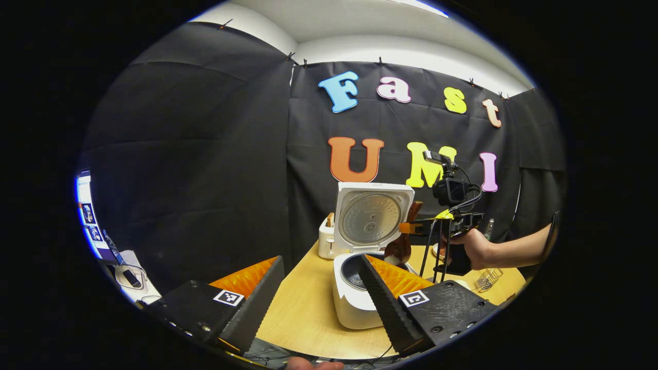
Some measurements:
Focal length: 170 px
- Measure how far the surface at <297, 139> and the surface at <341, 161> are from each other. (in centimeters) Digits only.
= 30.3
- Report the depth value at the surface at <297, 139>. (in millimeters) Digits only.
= 922
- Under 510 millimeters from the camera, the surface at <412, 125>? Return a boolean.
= False
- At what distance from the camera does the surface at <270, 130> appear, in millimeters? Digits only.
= 801
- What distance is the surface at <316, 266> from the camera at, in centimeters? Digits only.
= 59.5
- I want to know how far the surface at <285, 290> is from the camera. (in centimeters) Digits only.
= 42.6
